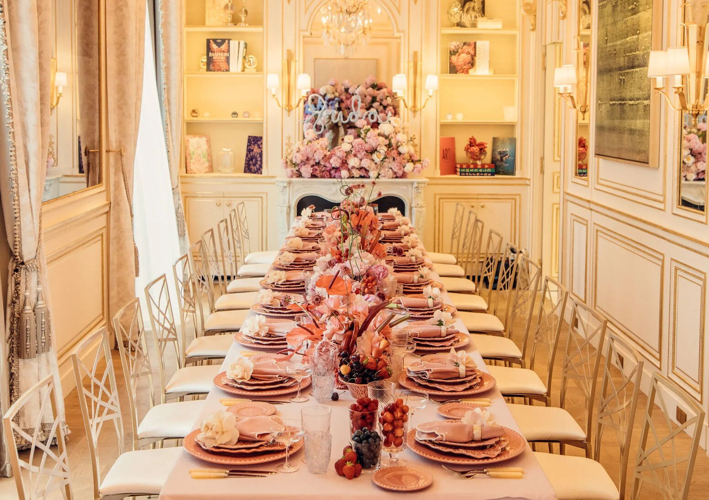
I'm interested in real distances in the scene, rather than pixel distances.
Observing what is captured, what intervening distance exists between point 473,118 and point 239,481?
277 inches

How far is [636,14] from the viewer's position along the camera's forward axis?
4.85 metres

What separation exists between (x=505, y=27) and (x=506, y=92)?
675 mm

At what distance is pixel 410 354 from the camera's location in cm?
295

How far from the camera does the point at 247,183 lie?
8.24 m

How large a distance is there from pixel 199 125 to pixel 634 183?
16.1 feet

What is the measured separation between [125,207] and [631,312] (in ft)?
11.5

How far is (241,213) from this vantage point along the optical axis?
26.2 ft

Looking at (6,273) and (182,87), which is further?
(182,87)

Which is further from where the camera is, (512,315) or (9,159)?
(512,315)

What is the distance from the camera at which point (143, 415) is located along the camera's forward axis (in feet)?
14.3

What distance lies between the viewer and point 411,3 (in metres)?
8.05

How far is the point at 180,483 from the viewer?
1.96m

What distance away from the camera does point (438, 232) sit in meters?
8.38

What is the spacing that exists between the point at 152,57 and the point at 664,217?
14.8 feet

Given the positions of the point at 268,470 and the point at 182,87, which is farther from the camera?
the point at 182,87

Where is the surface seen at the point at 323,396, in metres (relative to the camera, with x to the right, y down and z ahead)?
(-0.09, 0.45, 2.46)

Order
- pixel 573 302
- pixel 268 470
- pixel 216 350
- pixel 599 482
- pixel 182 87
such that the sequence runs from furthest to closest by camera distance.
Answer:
pixel 182 87 > pixel 216 350 > pixel 573 302 > pixel 599 482 > pixel 268 470

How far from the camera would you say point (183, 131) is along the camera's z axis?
8.23 m

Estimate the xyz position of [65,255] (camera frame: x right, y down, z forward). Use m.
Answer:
(-1.67, 0.03, 4.65)

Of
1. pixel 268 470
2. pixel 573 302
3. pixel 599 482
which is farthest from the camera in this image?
pixel 573 302

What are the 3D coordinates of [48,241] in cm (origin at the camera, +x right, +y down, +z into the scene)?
(-167, -5, 438)

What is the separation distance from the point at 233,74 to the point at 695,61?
17.1 feet
